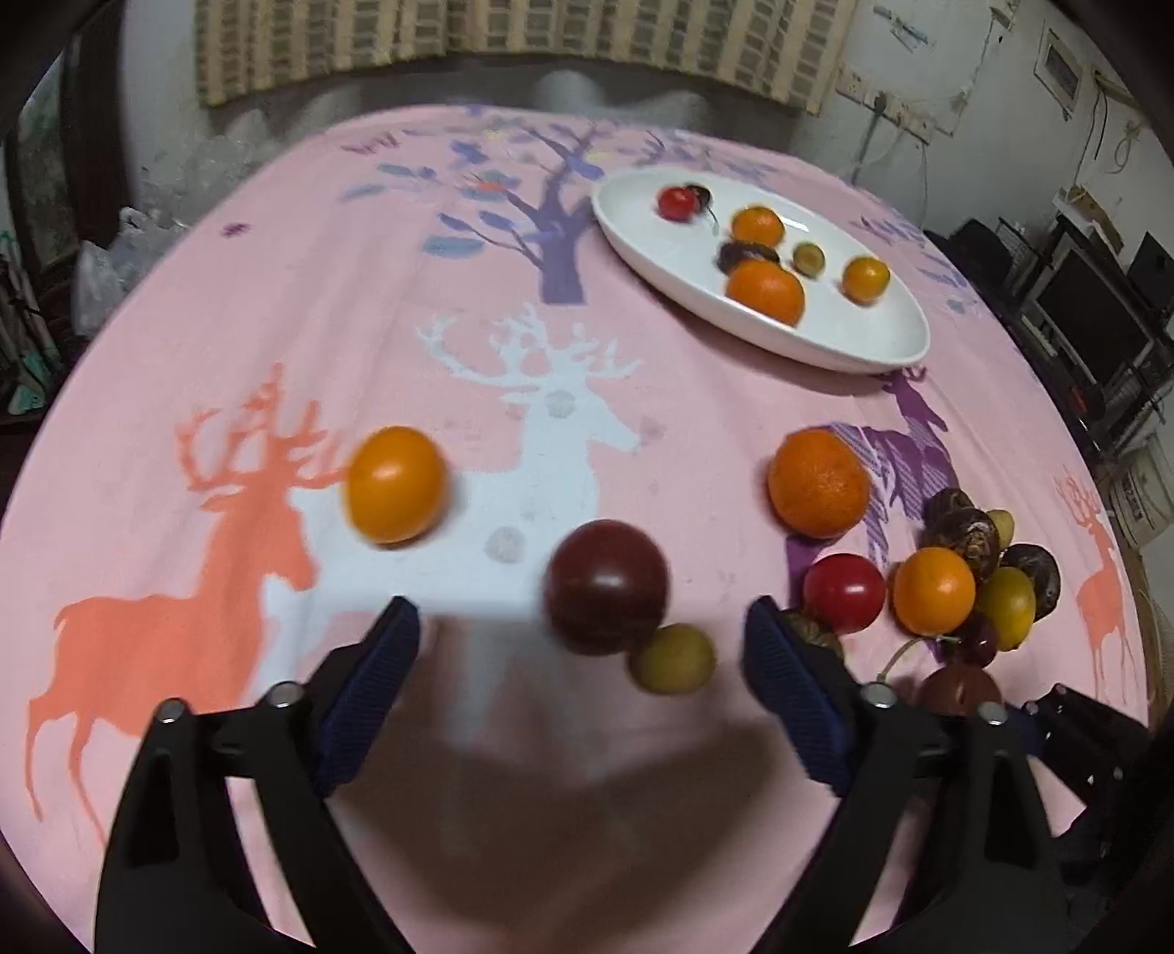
In the camera's view, which way would the dark cherry at (605, 591) need to slide to line up with the yellow-orange tomato at (397, 478): right or left?
A: right
B: left
B

After spinning the image a half circle, would the yellow-orange tomato at (397, 478) lie right or left of centre?
A: left
B: right
B

